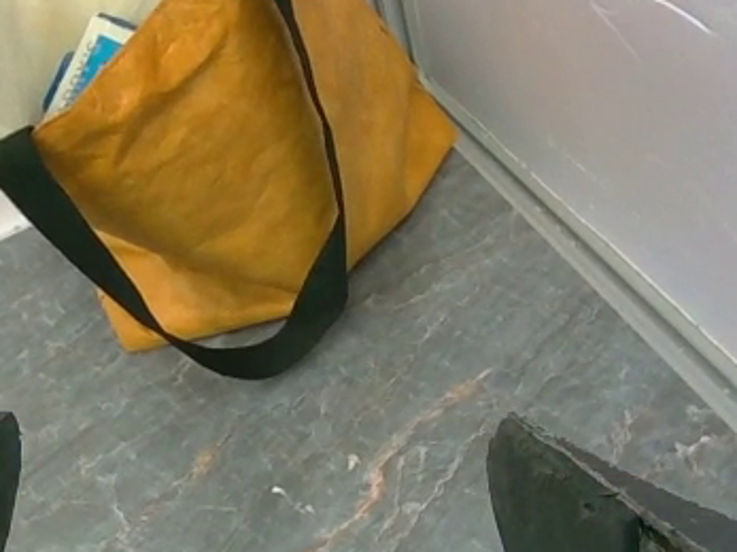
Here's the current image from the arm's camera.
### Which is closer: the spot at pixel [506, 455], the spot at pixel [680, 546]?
spot at pixel [680, 546]

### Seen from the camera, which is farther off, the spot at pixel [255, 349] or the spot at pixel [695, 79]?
spot at pixel [255, 349]

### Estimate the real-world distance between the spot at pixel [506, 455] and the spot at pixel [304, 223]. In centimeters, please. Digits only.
38.1

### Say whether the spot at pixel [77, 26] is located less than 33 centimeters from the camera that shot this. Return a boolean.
false

